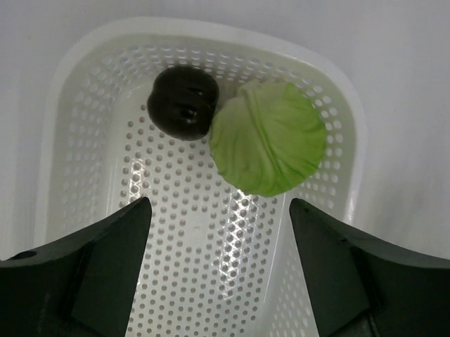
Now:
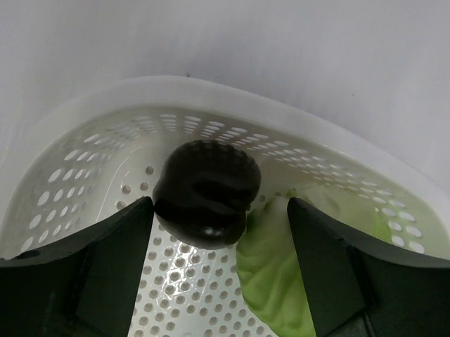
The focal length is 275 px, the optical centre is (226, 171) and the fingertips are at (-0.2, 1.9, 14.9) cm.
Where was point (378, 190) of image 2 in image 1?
[294, 75]
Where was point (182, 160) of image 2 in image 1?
[164, 76]
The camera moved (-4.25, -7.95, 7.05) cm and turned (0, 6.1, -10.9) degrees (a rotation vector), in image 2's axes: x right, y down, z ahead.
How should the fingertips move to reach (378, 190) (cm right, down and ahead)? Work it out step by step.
In image 1: (294, 75)
Lens distortion: small
With the camera's turn undone = (294, 75) rotated by (0, -6.1, 10.9) degrees = (280, 89)
Disparity in y = 89 - 190 = -101 px
Pixels from centre = 89 - 171 = -82 px
Depth = (focal length * move down - pixels from centre * move ahead) / disparity = (275 * (-7.95) - (-82) * 7.05) / (-101) = (-2186.25 - (-578.1)) / (-101) = -1608.15 / (-101) = 15.9 cm
Right of the camera = (x - centre x) * depth / focal length = (378 - 226) * 15.9 / 275 = 8.8 cm
Down from the camera = (y - centre y) * depth / focal length = (190 - 171) * 15.9 / 275 = 1.1 cm
From the fingertips = (right, down, depth) - fingertips = (8.8, 1.1, 15.9) - (-0.2, 1.9, 14.9) = (9.0, -0.8, 1.0) cm
If I closed now, would that point be between the fingertips? no
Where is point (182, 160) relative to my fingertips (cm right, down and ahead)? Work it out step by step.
In image 1: (164, 76)
Lens distortion: small
With the camera's turn undone = (164, 76) rotated by (0, -6.1, 10.9) degrees = (152, 60)
Disparity in y = 60 - 160 = -100 px
Pixels from centre = 60 - 171 = -111 px
Depth = (focal length * move down - pixels from centre * move ahead) / disparity = (275 * (-7.95) - (-111) * 7.05) / (-100) = (-2186.25 - (-782.55)) / (-100) = -1403.7 / (-100) = 14.0 cm
Right of the camera = (x - centre x) * depth / focal length = (182 - 226) * 14.0 / 275 = -2.2 cm
Down from the camera = (y - centre y) * depth / focal length = (160 - 171) * 14.0 / 275 = -0.6 cm
From the fingertips = (right, down, depth) - fingertips = (-2.2, -0.6, 14.0) - (-0.2, 1.9, 14.9) = (-2.0, -2.5, -0.9) cm
If I closed now, would that point be between the fingertips? no
